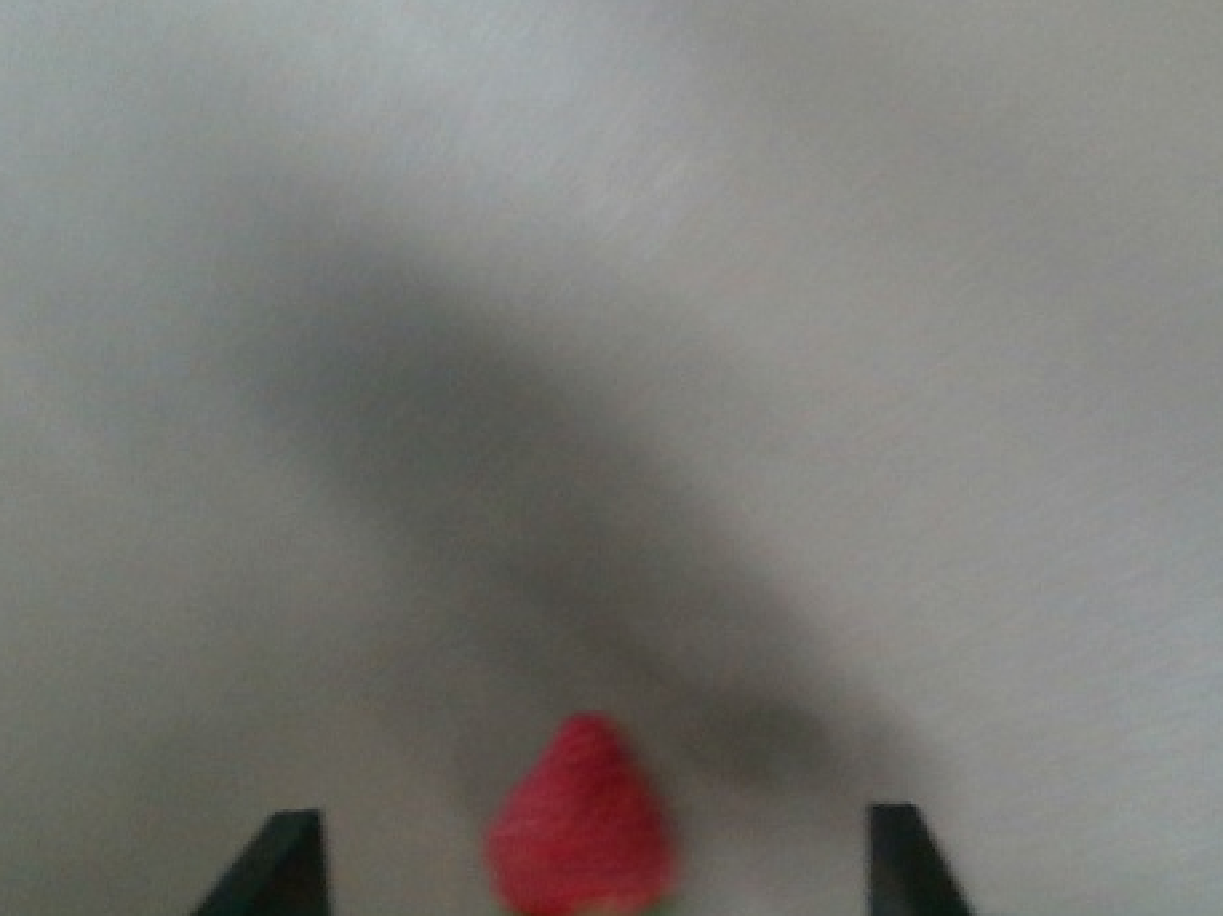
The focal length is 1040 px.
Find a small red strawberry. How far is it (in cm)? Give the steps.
Pixel: (583, 839)
Endpoints: (514, 786), (666, 903)
Size in the image = sqrt((666 - 514)**2 + (903 - 786)**2) = 192 px
True size ~ 3.6 cm
Depth = focal length * true size / size in the image = 1040 * 3.6 / 192 = 19.5 cm
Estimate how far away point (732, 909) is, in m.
0.19
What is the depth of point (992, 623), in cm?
19.0
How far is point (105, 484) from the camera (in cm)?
22.8
